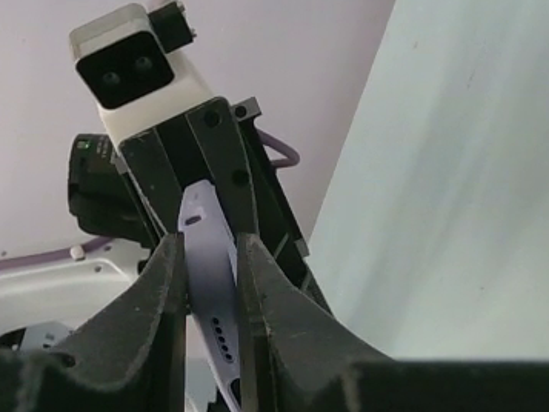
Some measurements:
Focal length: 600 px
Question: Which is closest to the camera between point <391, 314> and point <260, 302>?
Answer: Point <260, 302>

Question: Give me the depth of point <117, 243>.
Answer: 43.6 centimetres

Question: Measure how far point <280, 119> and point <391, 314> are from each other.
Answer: 34.9 centimetres

